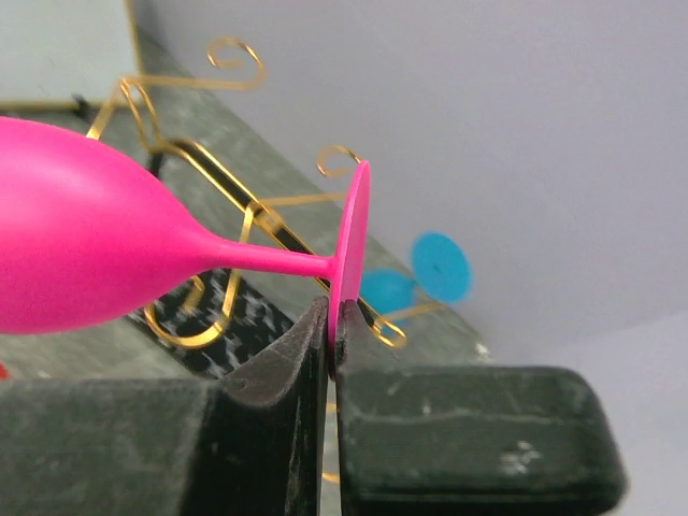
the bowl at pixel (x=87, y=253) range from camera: 5.2 inches
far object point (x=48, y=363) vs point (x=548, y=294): point (x=548, y=294)
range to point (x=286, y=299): 25.5 inches
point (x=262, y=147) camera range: 29.4 inches
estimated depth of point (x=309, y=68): 24.2 inches
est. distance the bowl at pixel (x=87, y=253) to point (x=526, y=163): 20.5 inches
